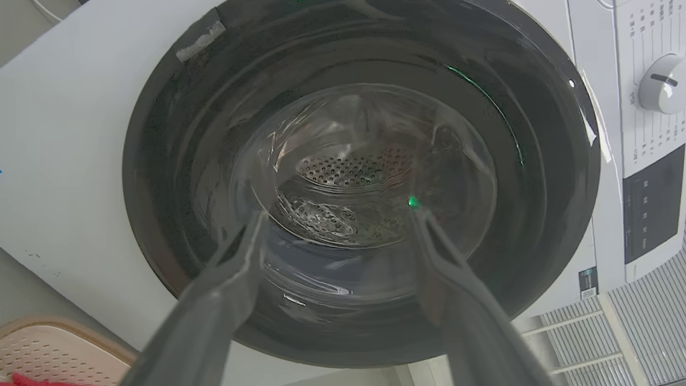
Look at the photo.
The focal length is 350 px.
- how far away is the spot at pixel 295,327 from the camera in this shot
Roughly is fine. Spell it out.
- Four hundred eighty-four millimetres
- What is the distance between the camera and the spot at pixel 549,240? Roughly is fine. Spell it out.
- Three hundred ninety-six millimetres
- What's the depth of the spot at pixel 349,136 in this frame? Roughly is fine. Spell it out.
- Four hundred fifteen millimetres
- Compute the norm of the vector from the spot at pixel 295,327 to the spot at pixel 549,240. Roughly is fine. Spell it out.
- Three hundred thirty-nine millimetres
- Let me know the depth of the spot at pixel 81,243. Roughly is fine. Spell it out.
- Four hundred fifty-five millimetres
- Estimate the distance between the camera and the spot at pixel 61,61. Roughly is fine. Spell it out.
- Three hundred thirty-five millimetres
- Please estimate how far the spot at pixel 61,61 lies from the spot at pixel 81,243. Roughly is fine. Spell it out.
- Two hundred thirty-nine millimetres
